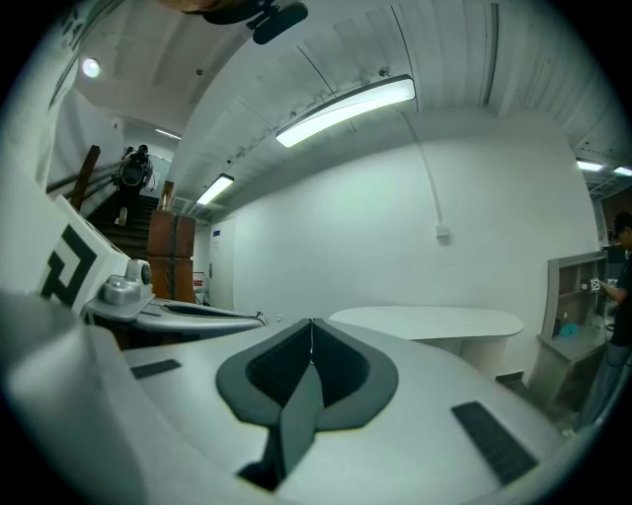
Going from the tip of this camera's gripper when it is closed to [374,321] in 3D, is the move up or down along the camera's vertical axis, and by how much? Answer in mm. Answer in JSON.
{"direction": "down", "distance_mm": 404}

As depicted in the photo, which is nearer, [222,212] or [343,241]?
[343,241]

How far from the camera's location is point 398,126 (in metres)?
1.15

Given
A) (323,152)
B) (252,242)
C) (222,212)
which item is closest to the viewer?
(323,152)

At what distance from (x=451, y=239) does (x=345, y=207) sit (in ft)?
3.22

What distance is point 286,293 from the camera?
179.2 cm

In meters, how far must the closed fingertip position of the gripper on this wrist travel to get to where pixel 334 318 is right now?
0.96

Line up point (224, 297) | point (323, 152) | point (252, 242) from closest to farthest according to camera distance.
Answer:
point (323, 152), point (252, 242), point (224, 297)

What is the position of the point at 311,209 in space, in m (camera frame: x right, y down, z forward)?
(-0.052, -0.457, 1.681)

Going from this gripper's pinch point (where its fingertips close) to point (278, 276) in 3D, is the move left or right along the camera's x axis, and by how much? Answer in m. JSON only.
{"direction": "left", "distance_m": 0.479}

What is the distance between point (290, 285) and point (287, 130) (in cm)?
162.5

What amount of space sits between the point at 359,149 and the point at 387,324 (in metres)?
1.63

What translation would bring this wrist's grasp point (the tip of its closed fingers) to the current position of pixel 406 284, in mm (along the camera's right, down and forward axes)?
(736, 234, 970)

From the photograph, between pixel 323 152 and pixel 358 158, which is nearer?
pixel 358 158

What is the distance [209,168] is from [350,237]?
240.5cm

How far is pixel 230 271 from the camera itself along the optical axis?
8.635 feet

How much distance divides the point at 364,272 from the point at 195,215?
4.39 meters

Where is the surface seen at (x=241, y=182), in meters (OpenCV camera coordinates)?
(-1.430, -1.272, 2.541)

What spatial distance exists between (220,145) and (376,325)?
2.51m

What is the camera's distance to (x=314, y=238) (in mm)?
1624

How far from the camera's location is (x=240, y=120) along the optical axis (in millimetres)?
1205

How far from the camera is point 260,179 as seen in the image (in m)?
2.38

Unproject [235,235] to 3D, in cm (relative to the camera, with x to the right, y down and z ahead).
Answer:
(-156.9, -27.1, 268.6)

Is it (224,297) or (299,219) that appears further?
(224,297)

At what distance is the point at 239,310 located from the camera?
2430 mm

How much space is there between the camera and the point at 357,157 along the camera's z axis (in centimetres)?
139.3

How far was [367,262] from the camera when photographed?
1.28 m
